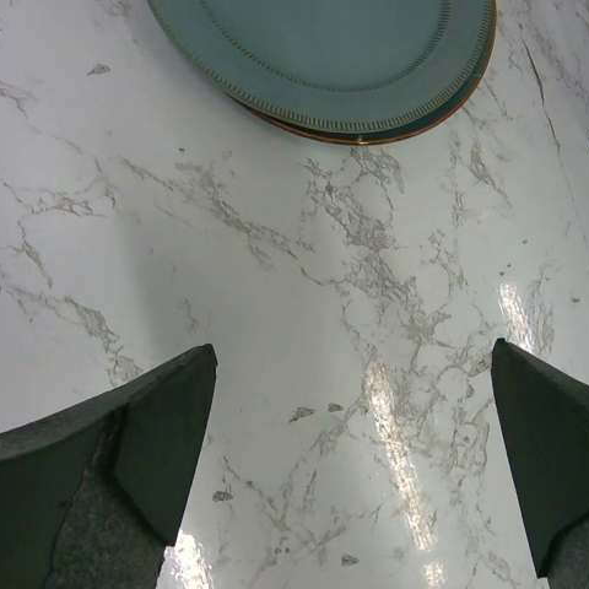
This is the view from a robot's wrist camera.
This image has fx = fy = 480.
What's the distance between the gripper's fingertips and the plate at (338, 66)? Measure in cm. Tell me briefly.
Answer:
Straight-line range from the fingertips to the plate at (338, 66): 21.0 centimeters.
